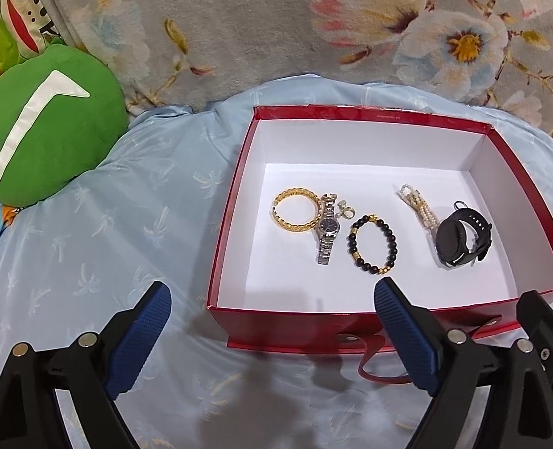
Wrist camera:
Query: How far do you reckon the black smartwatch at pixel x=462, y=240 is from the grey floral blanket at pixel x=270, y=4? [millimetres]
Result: About 389 millimetres
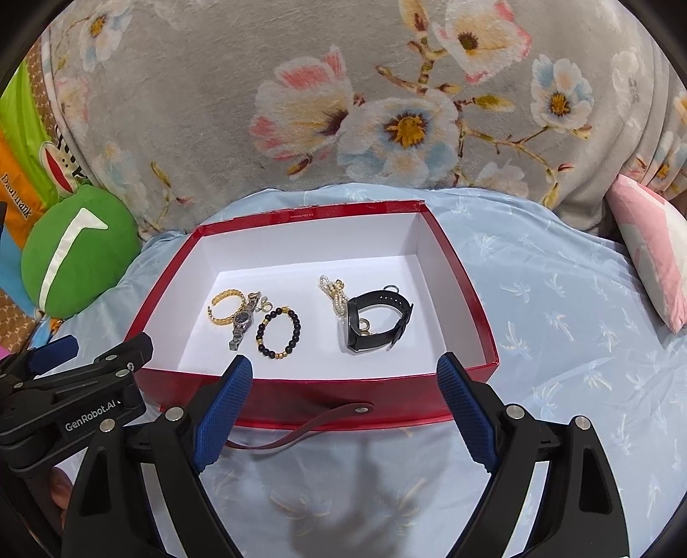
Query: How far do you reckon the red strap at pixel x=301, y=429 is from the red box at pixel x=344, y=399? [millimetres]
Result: About 41 millimetres
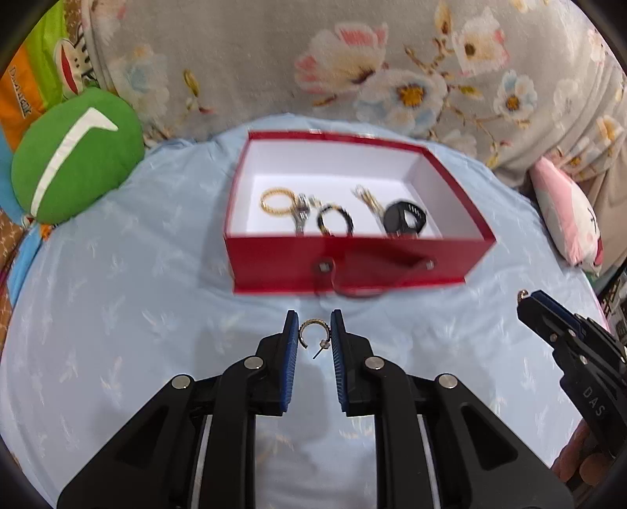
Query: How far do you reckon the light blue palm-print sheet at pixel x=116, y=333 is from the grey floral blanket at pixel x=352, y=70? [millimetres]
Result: About 587 millimetres
